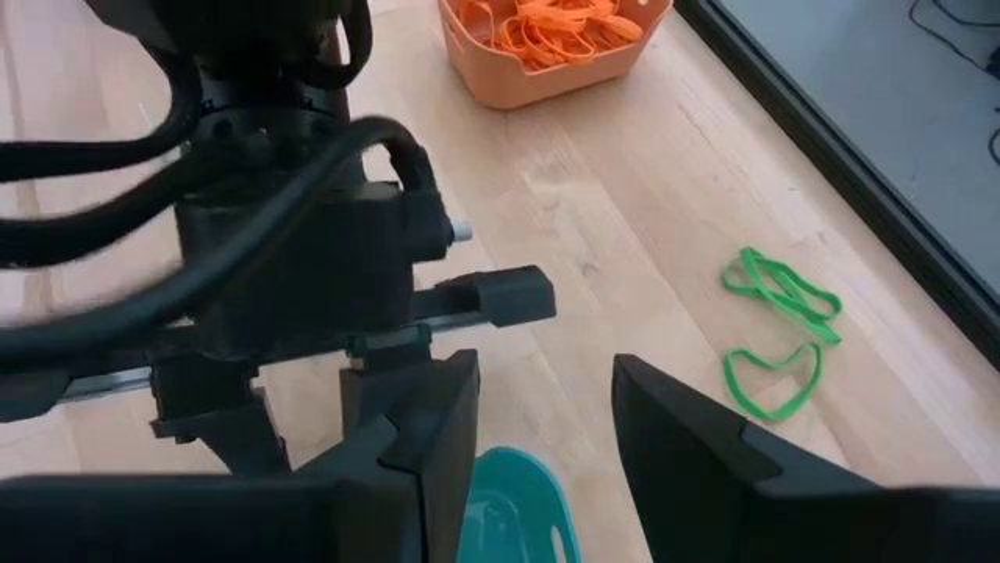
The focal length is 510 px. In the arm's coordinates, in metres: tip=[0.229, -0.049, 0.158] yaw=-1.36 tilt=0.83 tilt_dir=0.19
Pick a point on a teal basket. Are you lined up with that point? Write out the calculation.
Teal basket: at (519, 530)
Where the gripper would land if lowered vertically: (521, 451)
Offset right in the picture ~ 0.002 m
Offset up in the picture ~ -0.028 m
Picture right, in the arm's axes = (cos(yaw), sin(yaw)) = (cos(-1.36), sin(-1.36)) = (0.209, -0.978)
Picture up, in the arm's axes = (-sin(yaw), cos(yaw)) = (0.978, 0.209)
Move = offset right * picture right + offset up * picture up = 0.002 * (0.209, -0.978) + (-0.028) * (0.978, 0.209) = (-0.027, -0.008) m
Target = tip + move = (0.229, -0.049) + (-0.027, -0.008) = (0.202, -0.057) m
Distance to move = sqrt((-0.027)**2 + (-0.008)**2) = 0.028 m
Lined up (within 0.02 m)? 0.028 >= 0.02, so no
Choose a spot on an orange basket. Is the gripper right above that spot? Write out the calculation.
Orange basket: at (505, 86)
Where the gripper would land if lowered vertically: (521, 451)
Offset right in the picture ~ -0.007 m
Offset up in the picture ~ 0.237 m
Picture right, in the arm's axes = (cos(yaw), sin(yaw)) = (cos(-1.36), sin(-1.36)) = (0.209, -0.978)
Picture up, in the arm's axes = (-sin(yaw), cos(yaw)) = (0.978, 0.209)
Move = offset right * picture right + offset up * picture up = -0.007 * (0.209, -0.978) + 0.237 * (0.978, 0.209) = (0.230, 0.056) m
Target = tip + move = (0.229, -0.049) + (0.230, 0.056) = (0.459, 0.007) m
Distance to move = sqrt(0.230**2 + 0.056**2) = 0.237 m
Lined up (within 0.02 m)? 0.237 >= 0.02, so no
